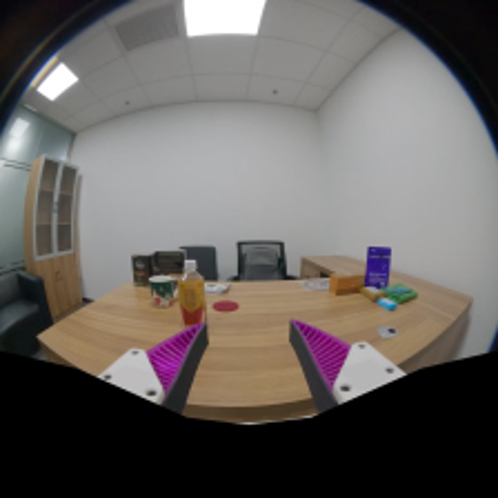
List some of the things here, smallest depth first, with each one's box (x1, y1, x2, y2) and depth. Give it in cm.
1. plastic drink bottle: [178, 260, 207, 327], 44.5 cm
2. blue small packet: [378, 298, 398, 311], 50.9 cm
3. green packet: [382, 285, 418, 305], 57.1 cm
4. green paper cup: [149, 276, 176, 307], 57.4 cm
5. red round coaster: [213, 300, 238, 311], 63.8 cm
6. orange box: [329, 273, 365, 296], 71.2 cm
7. purple package: [365, 247, 391, 289], 71.8 cm
8. black box: [131, 253, 153, 287], 76.2 cm
9. black box: [153, 249, 185, 276], 76.6 cm
10. black office chair: [229, 240, 298, 280], 153.9 cm
11. black office chair: [180, 245, 218, 280], 171.3 cm

